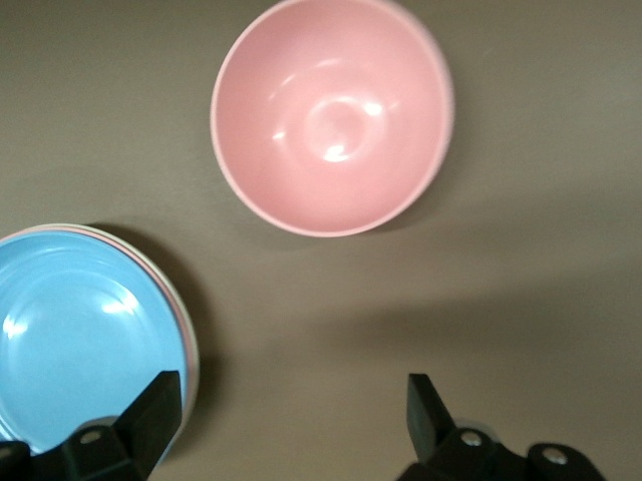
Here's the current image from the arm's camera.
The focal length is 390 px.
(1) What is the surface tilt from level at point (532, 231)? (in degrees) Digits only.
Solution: 0
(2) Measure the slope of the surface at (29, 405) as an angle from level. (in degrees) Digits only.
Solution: 4
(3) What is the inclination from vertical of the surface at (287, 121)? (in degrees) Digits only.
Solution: 76
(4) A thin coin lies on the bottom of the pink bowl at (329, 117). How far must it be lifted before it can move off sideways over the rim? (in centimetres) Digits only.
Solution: 4
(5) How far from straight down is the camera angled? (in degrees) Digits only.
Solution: 10
